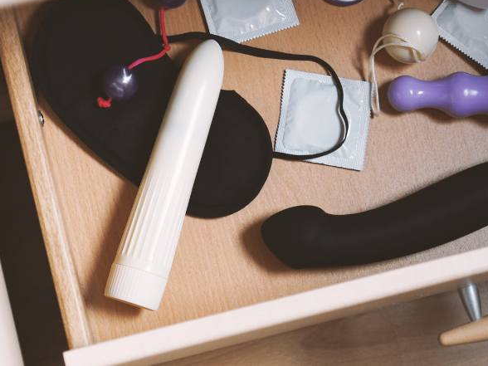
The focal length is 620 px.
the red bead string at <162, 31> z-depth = 38.8 centimetres
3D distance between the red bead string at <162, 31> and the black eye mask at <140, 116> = 5.6 centimetres
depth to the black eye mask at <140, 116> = 38.3 centimetres
